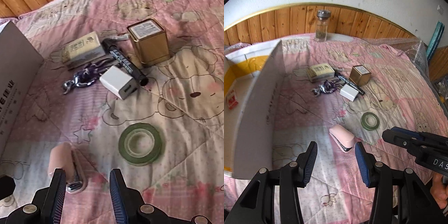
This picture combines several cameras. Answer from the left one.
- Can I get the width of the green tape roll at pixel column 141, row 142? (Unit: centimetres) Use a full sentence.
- Measured across, the green tape roll at pixel column 141, row 142 comes to 5.1 cm.
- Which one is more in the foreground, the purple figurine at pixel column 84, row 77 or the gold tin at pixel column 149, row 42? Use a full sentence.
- Looking at the purple figurine at pixel column 84, row 77 and the gold tin at pixel column 149, row 42, the camera sits closer to the gold tin.
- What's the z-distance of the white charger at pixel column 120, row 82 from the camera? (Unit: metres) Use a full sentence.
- From where the picture was taken, the white charger at pixel column 120, row 82 is about 0.231 m away.
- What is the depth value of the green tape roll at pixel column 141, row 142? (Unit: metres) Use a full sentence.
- In camera coordinates, the green tape roll at pixel column 141, row 142 has a depth of 0.200 m.
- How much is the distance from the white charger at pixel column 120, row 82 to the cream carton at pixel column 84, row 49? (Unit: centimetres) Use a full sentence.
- distance from the white charger at pixel column 120, row 82 to the cream carton at pixel column 84, row 49 is roughly 10.6 cm
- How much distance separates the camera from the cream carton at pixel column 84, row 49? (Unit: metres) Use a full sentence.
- The cream carton at pixel column 84, row 49 sits 0.291 m from the camera.
